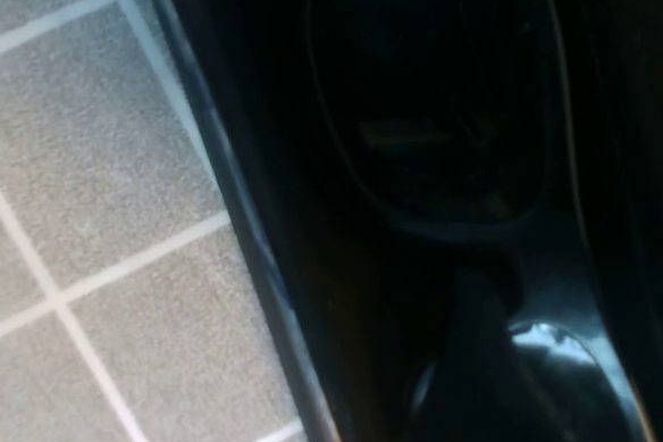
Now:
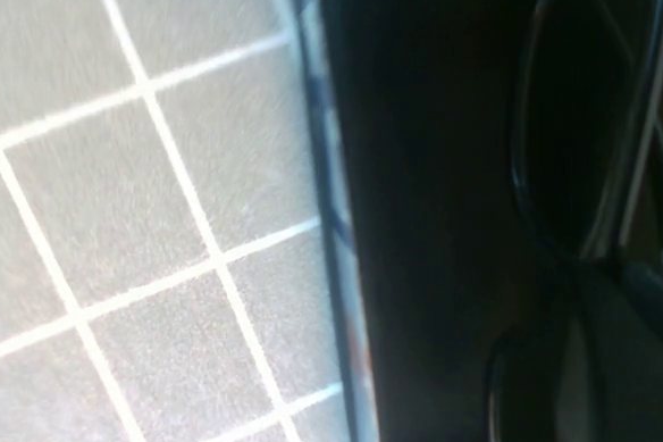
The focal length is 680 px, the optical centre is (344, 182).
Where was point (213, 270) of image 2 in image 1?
[52, 313]
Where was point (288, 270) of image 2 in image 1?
[157, 305]
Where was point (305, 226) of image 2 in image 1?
[175, 243]
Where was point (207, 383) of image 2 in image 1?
out of view
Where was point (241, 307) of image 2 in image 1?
[97, 359]
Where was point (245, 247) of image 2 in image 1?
[93, 279]
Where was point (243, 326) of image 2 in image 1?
[103, 385]
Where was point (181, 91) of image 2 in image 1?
out of view
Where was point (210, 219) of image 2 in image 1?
[39, 246]
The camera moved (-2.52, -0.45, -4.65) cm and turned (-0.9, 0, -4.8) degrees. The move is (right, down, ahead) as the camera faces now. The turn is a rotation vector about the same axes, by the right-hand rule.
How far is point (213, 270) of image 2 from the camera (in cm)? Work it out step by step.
Match in image 1: (52, 313)
Lens distortion: small
With the camera's turn undone = (52, 313) rotated by (0.9, 0, 4.8) degrees = (43, 277)
Parallax in x = 43 - 213 = -170 px
Pixels from centre = 43 - 344 = -301 px
Depth = (focal length · move right - pixels from centre · move ahead) / parallax = (680 · (-2.52) - (-301) · (-4.65)) / (-170) = (-1713.6 - 1399.65) / (-170) = -3113.25 / (-170) = 18.3 cm
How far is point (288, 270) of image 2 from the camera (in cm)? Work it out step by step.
Match in image 1: (157, 305)
Lens distortion: small
With the camera's turn undone = (157, 305) rotated by (0.9, 0, 4.8) degrees = (148, 278)
Parallax in x = 148 - 288 = -140 px
Pixels from centre = 148 - 344 = -196 px
Depth = (focal length · move right - pixels from centre · move ahead) / parallax = (680 · (-2.52) - (-196) · (-4.65)) / (-140) = (-1713.6 - 911.4) / (-140) = -2625 / (-140) = 18.8 cm
